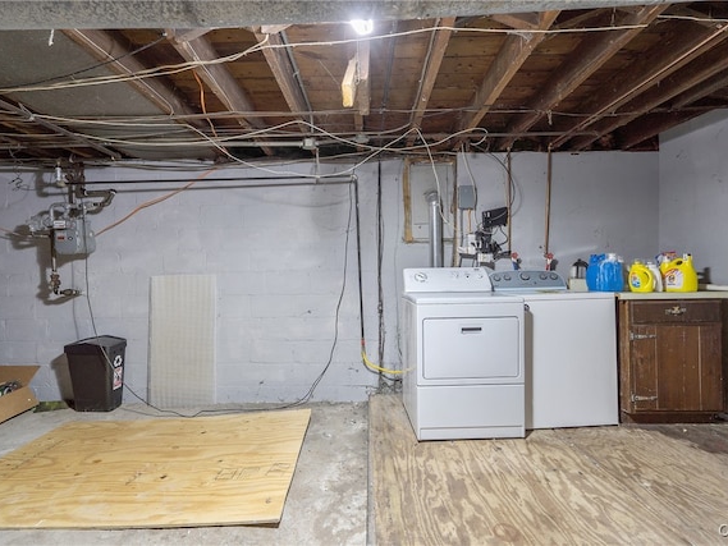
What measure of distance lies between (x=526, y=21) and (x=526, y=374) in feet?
6.20

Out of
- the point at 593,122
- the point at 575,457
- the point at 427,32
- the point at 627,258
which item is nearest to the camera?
the point at 427,32

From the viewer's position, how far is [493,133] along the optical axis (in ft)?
9.12

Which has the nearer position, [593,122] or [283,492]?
[283,492]

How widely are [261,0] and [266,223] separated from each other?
224 cm

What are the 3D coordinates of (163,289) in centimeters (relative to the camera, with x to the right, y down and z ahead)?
(-174, 14, 306)

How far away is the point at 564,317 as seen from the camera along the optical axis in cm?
228

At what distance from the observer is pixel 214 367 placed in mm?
3031

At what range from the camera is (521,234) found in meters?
3.07

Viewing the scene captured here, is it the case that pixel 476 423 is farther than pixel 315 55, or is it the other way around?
pixel 476 423

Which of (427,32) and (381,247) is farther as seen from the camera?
(381,247)

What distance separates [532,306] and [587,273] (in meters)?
0.74

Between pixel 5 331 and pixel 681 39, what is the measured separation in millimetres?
5121

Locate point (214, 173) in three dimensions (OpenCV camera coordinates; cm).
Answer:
(-131, -87, 309)

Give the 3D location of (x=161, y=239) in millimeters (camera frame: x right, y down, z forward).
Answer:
(-1763, -292, 3089)

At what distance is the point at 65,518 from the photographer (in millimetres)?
1638

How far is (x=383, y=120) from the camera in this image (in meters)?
2.59

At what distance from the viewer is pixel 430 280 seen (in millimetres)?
2589

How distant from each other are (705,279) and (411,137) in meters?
2.39

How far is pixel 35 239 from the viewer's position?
3123mm

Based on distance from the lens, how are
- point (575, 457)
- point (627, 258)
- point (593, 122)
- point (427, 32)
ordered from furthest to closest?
point (627, 258) > point (593, 122) > point (575, 457) > point (427, 32)

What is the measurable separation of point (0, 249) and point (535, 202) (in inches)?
185

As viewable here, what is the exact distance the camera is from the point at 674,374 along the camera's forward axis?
2279mm
